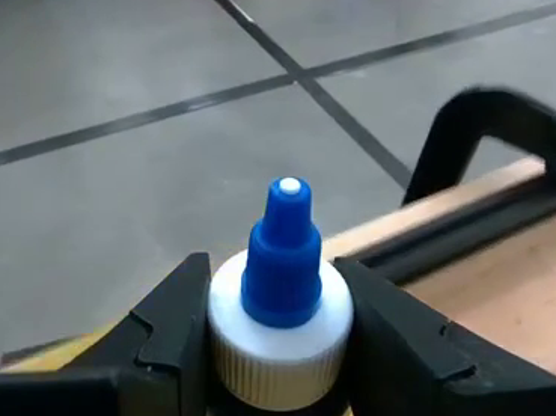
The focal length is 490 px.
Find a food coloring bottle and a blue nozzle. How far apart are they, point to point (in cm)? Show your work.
Food coloring bottle: at (281, 318), depth: about 8.3 cm
Blue nozzle: at (285, 249), depth: about 7.9 cm
Difference across the image: about 1.2 cm
Depth difference = 8.3 - 7.9 = 0.4 cm
Distance = sqrt(difference across the image^2 + depth difference^2) = sqrt(1.2^2 + 0.4^2) = 1.3 cm
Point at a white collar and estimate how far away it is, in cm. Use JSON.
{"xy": [274, 353], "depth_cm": 8.0}
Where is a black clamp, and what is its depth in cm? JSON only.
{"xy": [504, 134], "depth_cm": 28.4}
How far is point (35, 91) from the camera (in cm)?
180.1
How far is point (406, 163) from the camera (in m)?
1.46
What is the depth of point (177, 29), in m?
2.11
